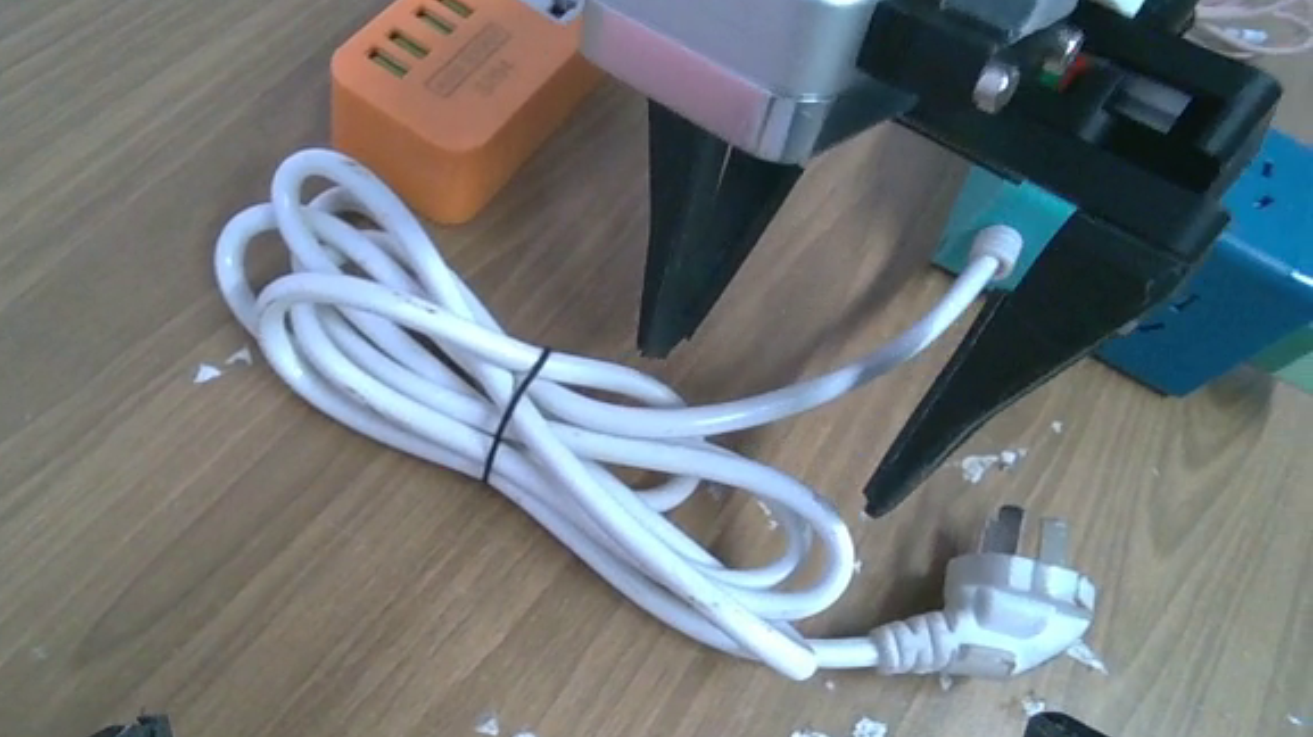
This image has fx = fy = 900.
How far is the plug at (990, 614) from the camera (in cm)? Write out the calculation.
Real size ~ 3.0 cm
Opposite edges: (948, 572), (1039, 664)
Apparent size = sqrt((1039 - 948)**2 + (664 - 572)**2) = 129 px
Depth = focal length * real size / apparent size = 900 * 3.0 / 129 = 20.9 cm
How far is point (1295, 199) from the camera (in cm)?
25.2
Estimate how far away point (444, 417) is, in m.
0.216
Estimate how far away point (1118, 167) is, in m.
0.140
